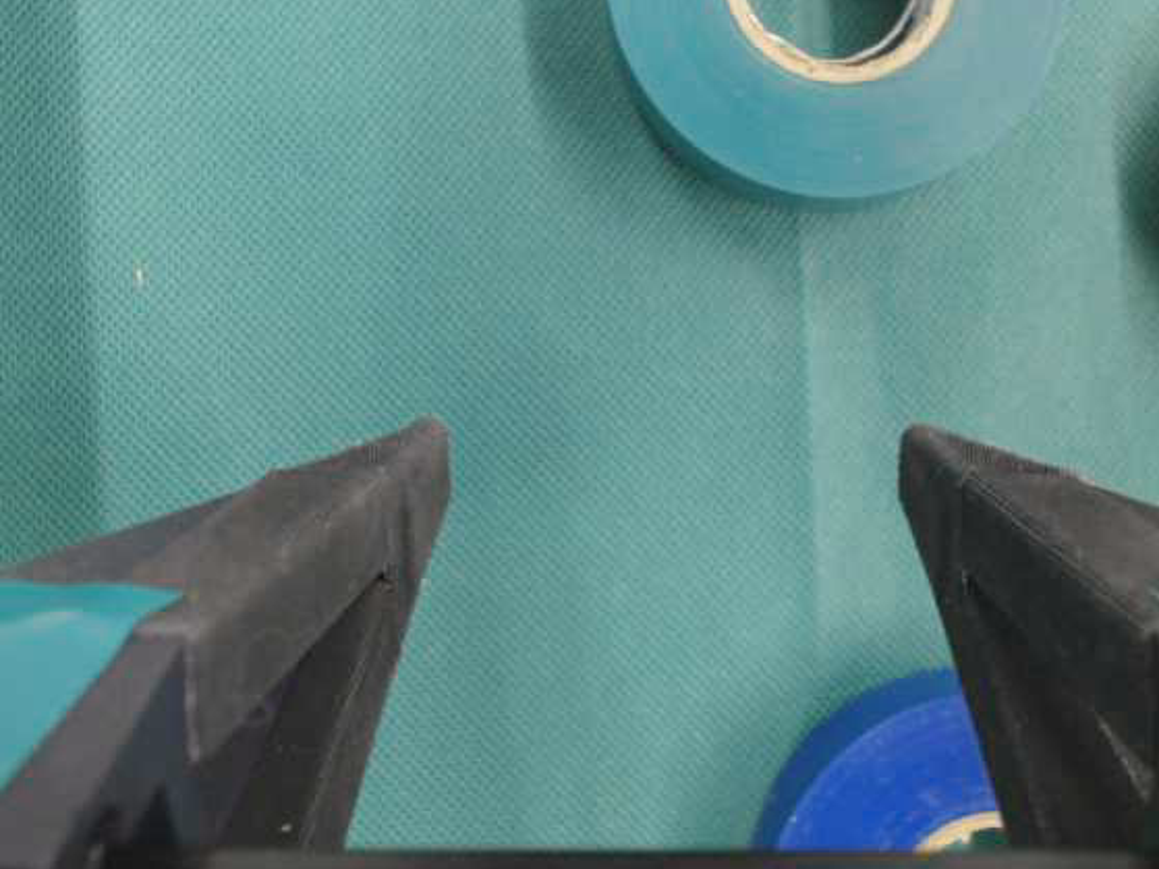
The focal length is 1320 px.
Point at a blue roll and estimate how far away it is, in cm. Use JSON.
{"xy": [784, 123], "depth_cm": 20.5}
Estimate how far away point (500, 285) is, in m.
0.219
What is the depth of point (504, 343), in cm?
21.9
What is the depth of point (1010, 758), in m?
0.128
